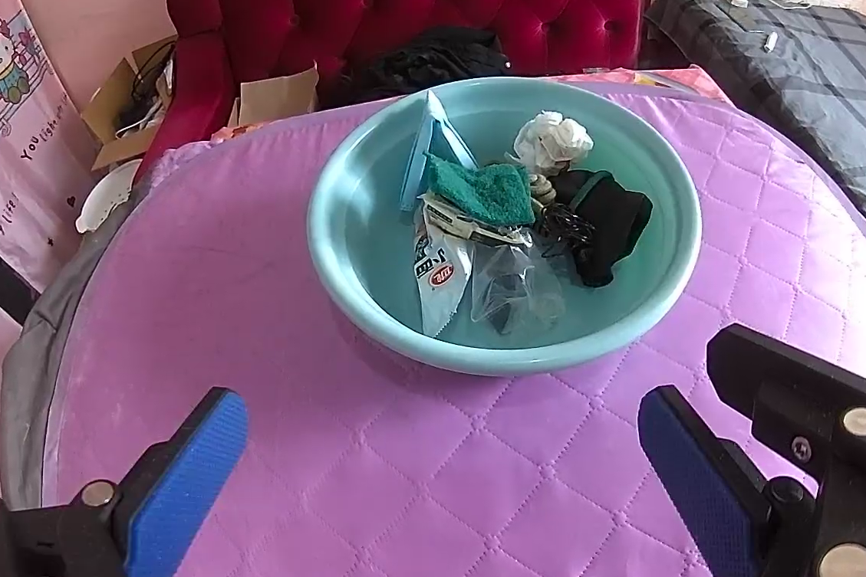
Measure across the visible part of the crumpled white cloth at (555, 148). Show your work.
Real size ≈ 5.4 cm
Edge pixels: (524, 122), (574, 164)
Apparent size = √((574 - 524)² + (164 - 122)²) = 65 px
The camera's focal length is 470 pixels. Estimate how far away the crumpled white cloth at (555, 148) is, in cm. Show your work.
Depth = focal length · real size / apparent size = 470 · 5.4 / 65 = 39.0 cm
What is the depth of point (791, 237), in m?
0.356
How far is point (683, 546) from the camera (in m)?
0.235
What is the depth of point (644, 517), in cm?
25.3
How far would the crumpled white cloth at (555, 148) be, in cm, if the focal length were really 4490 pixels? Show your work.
Depth = focal length · real size / apparent size = 4490 · 5.4 / 65 = 373.0 cm
